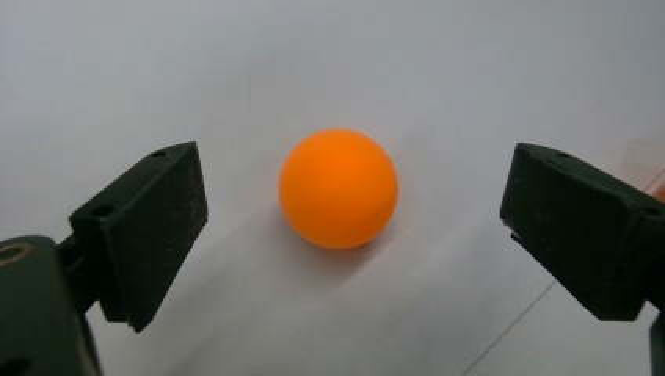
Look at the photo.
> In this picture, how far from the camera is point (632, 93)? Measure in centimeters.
It's roughly 16.9 centimeters from the lens.
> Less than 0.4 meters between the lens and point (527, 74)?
Yes
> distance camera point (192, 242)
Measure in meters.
Roughly 0.088 meters from the viewpoint.
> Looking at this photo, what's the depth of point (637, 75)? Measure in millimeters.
That's 174 millimeters.
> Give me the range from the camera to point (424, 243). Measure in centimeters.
Point (424, 243) sits about 13.1 centimeters away.
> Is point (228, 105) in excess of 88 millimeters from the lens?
Yes
